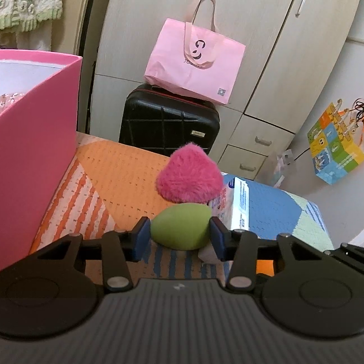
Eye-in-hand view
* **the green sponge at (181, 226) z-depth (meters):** 0.153
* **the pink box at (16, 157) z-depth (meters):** 0.089
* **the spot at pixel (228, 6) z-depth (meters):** 0.577
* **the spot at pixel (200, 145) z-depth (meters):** 0.759
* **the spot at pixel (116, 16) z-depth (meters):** 0.596
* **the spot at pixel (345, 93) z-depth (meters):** 0.660
